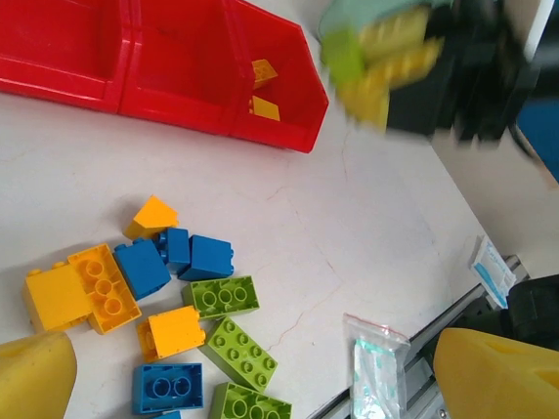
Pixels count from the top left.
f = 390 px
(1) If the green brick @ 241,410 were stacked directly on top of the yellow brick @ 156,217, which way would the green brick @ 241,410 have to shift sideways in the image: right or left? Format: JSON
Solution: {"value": "left"}
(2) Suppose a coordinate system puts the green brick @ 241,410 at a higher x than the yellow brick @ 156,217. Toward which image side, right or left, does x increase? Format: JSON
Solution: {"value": "right"}
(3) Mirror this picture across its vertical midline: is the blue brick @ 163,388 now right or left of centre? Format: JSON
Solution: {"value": "right"}
